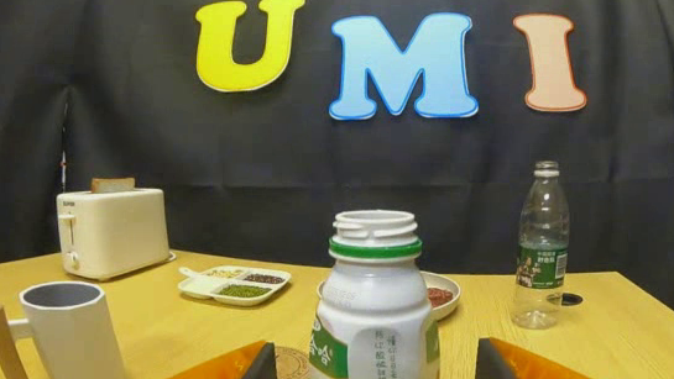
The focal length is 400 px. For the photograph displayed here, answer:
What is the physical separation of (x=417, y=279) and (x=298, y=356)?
0.813ft

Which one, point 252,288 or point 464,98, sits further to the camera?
point 464,98

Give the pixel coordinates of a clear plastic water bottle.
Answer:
(542, 262)

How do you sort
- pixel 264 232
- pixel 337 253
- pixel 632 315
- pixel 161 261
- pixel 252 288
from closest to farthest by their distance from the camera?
pixel 337 253 < pixel 632 315 < pixel 252 288 < pixel 161 261 < pixel 264 232

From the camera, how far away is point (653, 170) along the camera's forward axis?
70.8cm

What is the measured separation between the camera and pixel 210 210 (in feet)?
3.246

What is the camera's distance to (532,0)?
79.3 cm

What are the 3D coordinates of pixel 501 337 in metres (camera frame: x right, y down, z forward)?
(0.180, 0.192, 0.399)

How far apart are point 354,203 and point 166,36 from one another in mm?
754

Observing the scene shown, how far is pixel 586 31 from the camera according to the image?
2.499 feet

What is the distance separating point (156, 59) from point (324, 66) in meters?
0.499

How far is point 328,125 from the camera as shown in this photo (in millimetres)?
914

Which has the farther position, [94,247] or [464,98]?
[464,98]

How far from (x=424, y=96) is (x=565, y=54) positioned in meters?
0.361

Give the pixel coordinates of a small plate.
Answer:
(442, 293)

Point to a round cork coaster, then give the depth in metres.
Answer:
[290, 369], 0.331 metres

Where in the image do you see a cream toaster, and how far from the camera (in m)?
(111,230), 0.636 m

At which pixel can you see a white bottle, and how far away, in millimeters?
(372, 372), 149 millimeters

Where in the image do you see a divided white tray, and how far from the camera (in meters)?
[233,287], 0.567 meters

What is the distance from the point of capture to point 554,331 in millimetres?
394

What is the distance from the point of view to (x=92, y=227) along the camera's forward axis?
60.3 centimetres

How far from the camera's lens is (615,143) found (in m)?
0.755

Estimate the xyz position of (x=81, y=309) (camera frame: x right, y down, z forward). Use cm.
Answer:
(-19.8, 10.3, 25.2)
